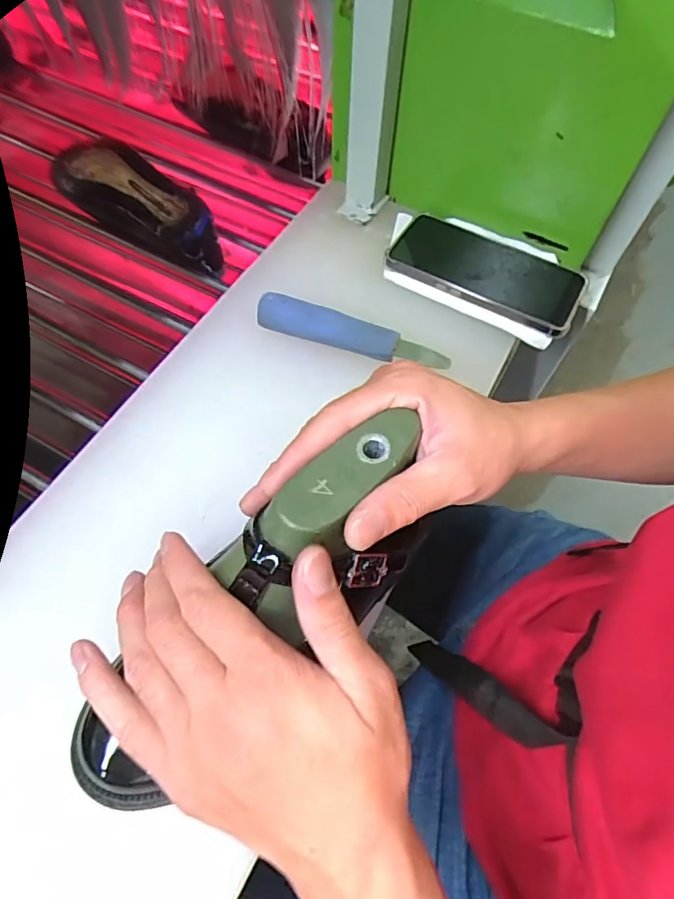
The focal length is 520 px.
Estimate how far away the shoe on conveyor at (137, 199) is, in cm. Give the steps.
Endpoints: (56, 155), (223, 268)
Physical size ≈ 21.6 cm
Size in the image = √((223 - 56)² + (268 - 155)²) = 202 px
Distance from the camera = focal length × physical size / size in the image = 520 × 21.6 / 202 = 55.6 cm
